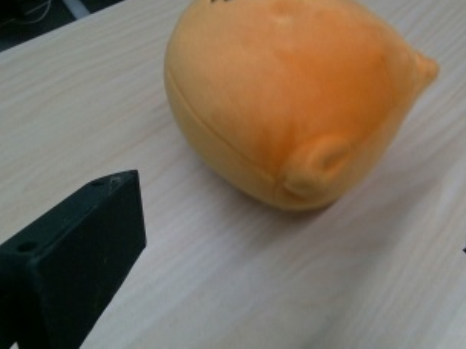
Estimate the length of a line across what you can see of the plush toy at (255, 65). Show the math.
Real size ≈ 12.4 cm
Edge pixels: (183, 15), (381, 154)
Size in pixels = √((381 − 183)² + (154 − 15)²) = 242 px
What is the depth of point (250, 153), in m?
0.14
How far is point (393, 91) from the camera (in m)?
0.15
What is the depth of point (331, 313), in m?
0.17
